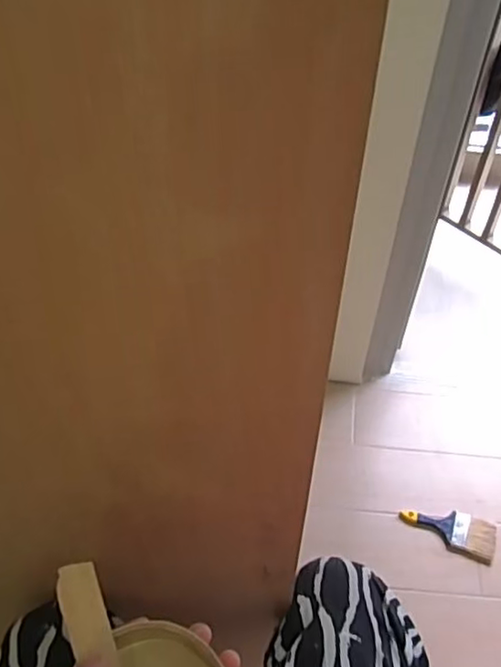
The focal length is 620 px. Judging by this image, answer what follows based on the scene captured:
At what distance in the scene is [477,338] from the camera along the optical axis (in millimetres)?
1997

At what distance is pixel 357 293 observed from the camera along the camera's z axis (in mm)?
1490

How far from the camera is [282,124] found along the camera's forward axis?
0.221 meters

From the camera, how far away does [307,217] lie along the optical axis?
0.250 metres

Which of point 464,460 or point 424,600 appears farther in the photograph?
point 464,460

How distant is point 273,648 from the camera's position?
630 mm

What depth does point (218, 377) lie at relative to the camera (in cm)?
33.9

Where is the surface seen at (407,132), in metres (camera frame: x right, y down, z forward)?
(0.299, -0.380, 1.205)

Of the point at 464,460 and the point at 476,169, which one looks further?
the point at 476,169

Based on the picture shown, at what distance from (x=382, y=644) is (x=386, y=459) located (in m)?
1.050

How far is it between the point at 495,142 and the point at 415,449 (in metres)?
0.924

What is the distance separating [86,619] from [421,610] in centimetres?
132.4

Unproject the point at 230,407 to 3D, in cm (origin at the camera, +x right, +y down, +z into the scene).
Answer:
(-1.1, 4.3, 36.0)

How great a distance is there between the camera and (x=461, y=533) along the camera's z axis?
1.477 meters

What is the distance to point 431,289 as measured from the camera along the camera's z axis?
2.017 m

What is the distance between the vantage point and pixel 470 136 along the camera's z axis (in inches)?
73.84

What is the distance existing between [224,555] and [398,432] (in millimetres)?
1222

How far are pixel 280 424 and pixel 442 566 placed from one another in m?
1.270

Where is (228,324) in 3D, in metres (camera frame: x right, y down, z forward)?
(-0.011, -0.004, 0.306)

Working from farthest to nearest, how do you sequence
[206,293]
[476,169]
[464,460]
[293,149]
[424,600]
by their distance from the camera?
1. [476,169]
2. [464,460]
3. [424,600]
4. [206,293]
5. [293,149]

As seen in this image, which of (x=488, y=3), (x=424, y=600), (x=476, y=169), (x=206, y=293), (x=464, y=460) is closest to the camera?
(x=206, y=293)

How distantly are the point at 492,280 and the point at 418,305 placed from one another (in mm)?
243

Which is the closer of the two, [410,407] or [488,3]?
[488,3]
